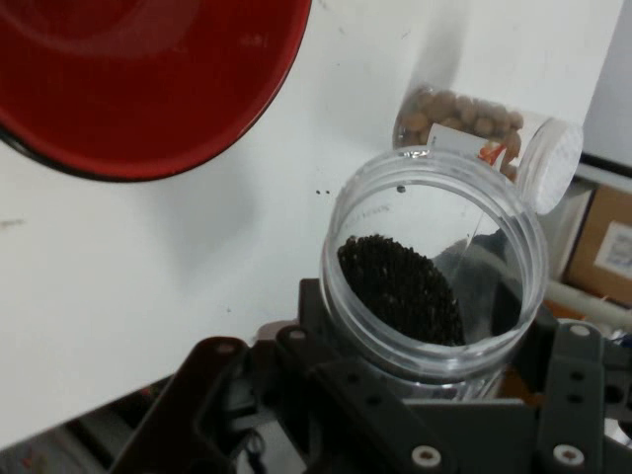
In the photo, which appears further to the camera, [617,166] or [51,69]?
[617,166]

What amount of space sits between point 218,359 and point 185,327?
9.22 inches

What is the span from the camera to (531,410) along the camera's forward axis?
118 millimetres

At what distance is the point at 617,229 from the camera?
48.49 inches

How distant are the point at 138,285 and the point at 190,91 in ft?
0.389

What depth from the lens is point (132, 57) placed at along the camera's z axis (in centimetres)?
25.3

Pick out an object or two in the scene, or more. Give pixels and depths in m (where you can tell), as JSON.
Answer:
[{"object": "bowl", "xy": [139, 80], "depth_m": 0.251}, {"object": "jar", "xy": [434, 261]}]

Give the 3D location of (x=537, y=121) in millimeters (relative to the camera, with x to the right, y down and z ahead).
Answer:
(147, -77, 402)

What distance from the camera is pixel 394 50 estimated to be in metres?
0.414

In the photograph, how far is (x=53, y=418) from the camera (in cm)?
31.3

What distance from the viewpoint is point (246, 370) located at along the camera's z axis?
14.0 centimetres

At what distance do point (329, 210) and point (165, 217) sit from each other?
14.1cm

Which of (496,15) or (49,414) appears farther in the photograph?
(496,15)

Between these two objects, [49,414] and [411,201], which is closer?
[411,201]

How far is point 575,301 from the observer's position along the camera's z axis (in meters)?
1.122

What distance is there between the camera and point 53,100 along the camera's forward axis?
0.701 ft

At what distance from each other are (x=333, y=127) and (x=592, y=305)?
34.74 inches

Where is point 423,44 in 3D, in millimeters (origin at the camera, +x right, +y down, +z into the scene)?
(77, -140, 438)
